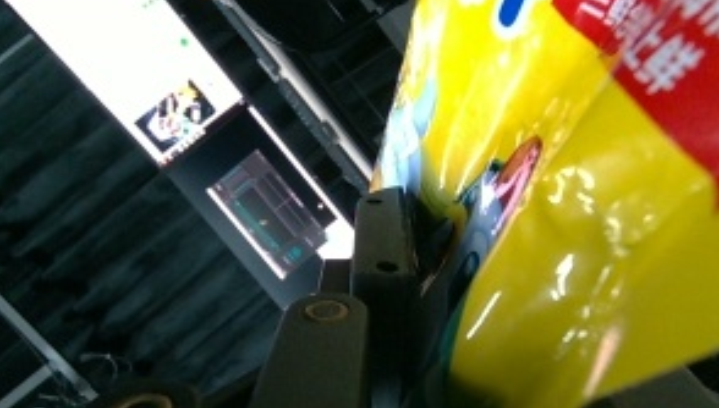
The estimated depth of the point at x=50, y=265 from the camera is 2.35 m.
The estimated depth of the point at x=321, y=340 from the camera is 0.07 m.
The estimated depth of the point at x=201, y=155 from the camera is 1.85 m.
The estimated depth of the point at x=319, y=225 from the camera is 1.86 m.
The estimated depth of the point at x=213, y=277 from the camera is 2.44 m.
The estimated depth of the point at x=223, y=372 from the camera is 2.46 m.
